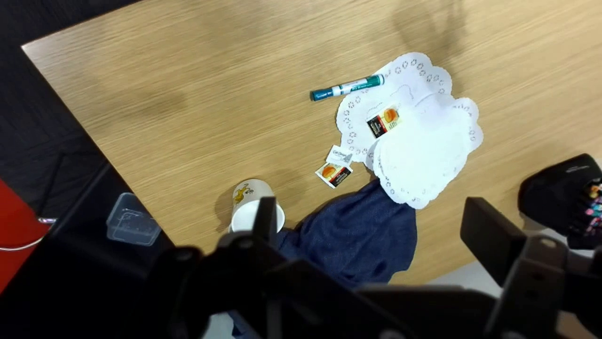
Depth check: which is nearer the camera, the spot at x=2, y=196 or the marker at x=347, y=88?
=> The marker at x=347, y=88
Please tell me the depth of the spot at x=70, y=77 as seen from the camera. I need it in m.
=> 0.497 metres
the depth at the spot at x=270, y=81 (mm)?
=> 575 millimetres
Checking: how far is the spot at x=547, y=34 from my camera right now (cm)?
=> 65.9 centimetres
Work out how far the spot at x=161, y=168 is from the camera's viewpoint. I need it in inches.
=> 23.7 inches
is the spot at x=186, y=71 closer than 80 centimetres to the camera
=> Yes
